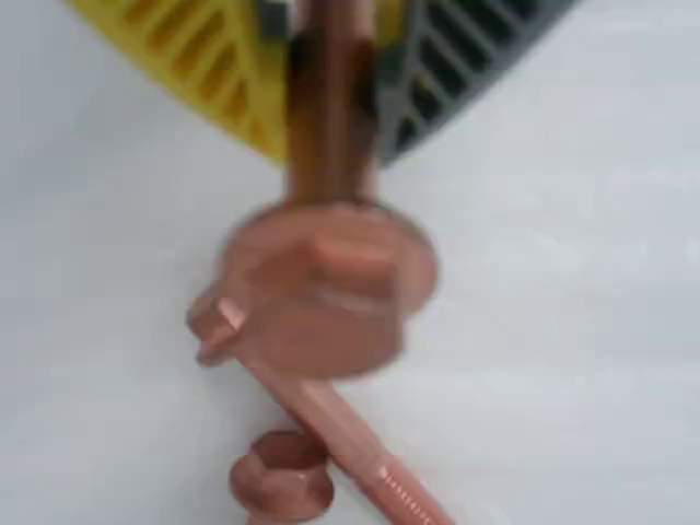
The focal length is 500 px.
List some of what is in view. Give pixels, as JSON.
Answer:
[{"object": "copper bolt", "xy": [328, 273]}]

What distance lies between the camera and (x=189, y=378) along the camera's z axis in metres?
0.196

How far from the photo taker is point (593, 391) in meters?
0.185

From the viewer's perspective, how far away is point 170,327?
203 mm

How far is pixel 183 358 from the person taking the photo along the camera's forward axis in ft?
0.651

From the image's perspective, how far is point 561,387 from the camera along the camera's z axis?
18.7 cm
